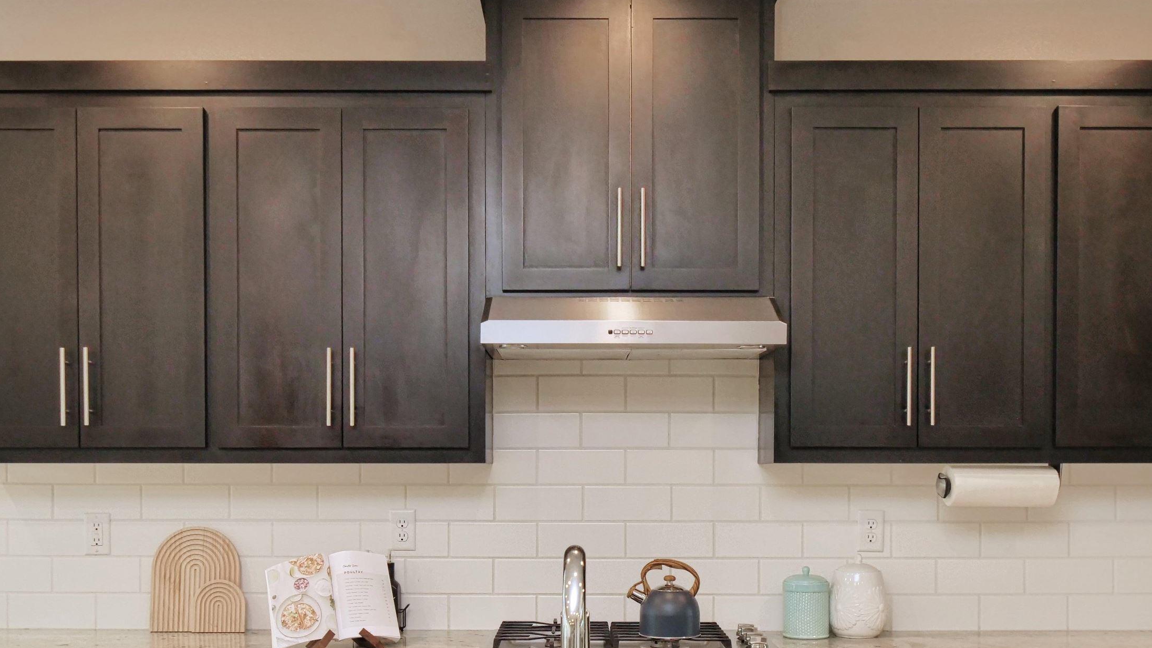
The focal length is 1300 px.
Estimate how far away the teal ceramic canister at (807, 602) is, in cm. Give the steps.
Edge pixels: (807, 565), (807, 639)
Real size ≈ 20.5 cm
Size in the image = 639 - 565 = 74 px
Distance = focal length * real size / size in the image = 1300 * 20.5 / 74 = 360.1 cm
